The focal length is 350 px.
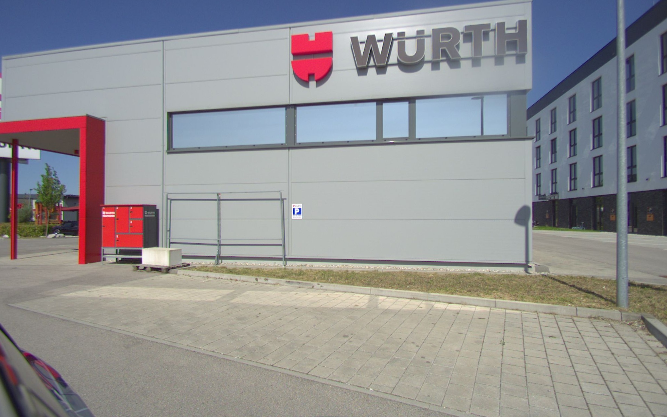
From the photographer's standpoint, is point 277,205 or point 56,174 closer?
point 277,205

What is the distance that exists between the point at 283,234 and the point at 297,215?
0.63 meters

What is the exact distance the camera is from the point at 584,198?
30.8 m

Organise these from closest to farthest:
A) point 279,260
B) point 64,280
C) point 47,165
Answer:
point 64,280, point 279,260, point 47,165

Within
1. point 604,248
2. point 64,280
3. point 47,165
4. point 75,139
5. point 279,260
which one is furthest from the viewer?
point 47,165

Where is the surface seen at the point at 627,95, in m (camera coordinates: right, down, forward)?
(4.14, -1.51, 4.80)

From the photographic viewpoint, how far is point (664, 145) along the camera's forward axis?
21680 millimetres

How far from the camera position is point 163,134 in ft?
34.3

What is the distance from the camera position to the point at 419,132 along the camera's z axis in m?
9.16

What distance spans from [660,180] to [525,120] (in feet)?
68.7

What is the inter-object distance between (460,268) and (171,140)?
9.10m

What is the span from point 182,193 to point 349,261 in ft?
17.4

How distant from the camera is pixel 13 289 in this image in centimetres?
692

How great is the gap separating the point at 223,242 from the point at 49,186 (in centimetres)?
2687

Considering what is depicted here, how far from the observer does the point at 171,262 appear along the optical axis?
28.8 ft

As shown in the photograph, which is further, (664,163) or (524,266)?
(664,163)

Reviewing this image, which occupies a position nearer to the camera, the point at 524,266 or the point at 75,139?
the point at 524,266

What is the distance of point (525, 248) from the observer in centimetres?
851

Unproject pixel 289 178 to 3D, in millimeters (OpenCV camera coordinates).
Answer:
(-1100, -795, 9703)

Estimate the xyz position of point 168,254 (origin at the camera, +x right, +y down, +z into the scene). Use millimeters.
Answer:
(-4012, 1159, 8710)

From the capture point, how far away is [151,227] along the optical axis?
33.7 ft

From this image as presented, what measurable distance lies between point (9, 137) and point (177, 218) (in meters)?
6.75

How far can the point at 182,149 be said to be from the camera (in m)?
10.4
